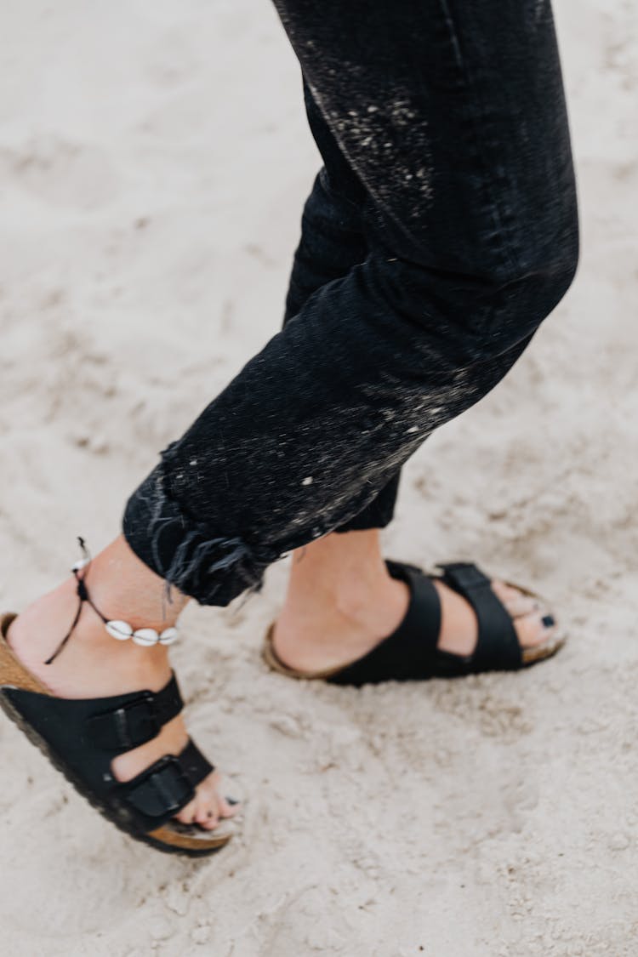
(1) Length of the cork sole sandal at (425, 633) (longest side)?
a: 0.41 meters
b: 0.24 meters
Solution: b
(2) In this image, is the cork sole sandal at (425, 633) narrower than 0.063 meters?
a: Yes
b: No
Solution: b
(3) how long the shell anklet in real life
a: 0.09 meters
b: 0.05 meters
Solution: a
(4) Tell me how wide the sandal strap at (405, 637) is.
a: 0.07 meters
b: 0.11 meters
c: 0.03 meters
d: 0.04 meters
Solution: d
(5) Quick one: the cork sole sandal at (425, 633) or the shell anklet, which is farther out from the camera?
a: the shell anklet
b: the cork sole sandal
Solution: b
